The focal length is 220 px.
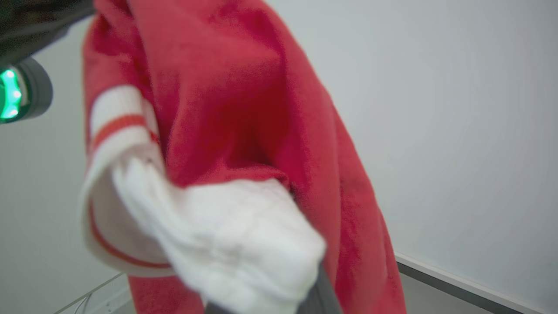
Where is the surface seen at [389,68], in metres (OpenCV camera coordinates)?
(0.261, -0.249, 0.494)

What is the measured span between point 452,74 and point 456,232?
15.27 inches

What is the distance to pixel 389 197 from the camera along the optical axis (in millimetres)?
628

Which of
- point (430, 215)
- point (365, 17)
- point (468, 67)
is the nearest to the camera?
point (468, 67)

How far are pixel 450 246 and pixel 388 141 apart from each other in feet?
1.085

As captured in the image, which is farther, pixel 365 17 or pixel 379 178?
pixel 379 178

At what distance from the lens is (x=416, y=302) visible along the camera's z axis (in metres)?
0.556

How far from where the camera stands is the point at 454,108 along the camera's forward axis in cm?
44.2

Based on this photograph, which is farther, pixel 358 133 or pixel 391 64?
pixel 358 133

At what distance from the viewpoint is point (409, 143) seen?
1.745ft

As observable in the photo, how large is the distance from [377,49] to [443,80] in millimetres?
162

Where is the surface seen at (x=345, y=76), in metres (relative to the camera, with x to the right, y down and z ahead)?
(0.180, -0.267, 0.575)

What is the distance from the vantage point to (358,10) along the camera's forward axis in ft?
1.605

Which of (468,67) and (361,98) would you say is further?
(361,98)

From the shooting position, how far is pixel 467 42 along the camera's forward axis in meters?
0.384

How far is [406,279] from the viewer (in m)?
0.618

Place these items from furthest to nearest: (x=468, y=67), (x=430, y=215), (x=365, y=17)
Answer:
(x=430, y=215), (x=365, y=17), (x=468, y=67)

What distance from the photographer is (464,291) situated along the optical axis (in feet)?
1.828

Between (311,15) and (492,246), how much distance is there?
2.451 feet

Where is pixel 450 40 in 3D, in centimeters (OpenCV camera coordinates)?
(33.7, -26.3, 40.1)

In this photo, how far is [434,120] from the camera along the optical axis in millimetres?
476

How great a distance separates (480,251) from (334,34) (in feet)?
2.189

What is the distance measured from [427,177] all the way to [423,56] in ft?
0.934
